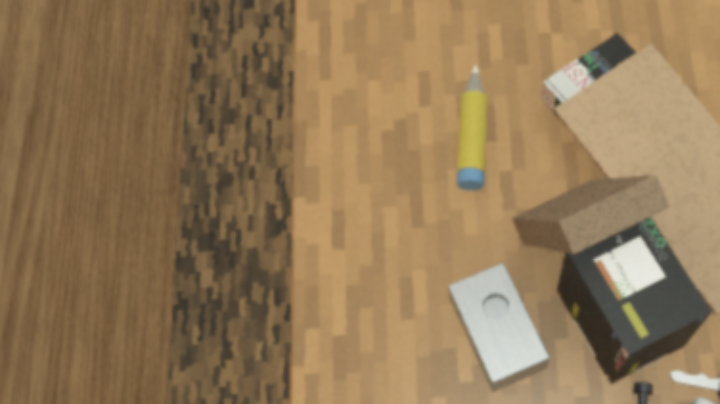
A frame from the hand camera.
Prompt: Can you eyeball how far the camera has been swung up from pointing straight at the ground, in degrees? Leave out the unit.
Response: 25

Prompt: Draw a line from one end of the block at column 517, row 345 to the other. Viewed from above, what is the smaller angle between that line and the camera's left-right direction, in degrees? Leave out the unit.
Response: 69

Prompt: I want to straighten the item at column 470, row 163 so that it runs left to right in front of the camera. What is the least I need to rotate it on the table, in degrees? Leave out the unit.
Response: 85

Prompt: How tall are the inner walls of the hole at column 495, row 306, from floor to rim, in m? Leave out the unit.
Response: 0.008

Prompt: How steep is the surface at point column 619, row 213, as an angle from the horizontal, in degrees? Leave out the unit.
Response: 27

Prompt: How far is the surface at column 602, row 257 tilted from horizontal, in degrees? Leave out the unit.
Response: 0

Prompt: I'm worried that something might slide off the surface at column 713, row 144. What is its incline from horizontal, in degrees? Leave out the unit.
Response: 9

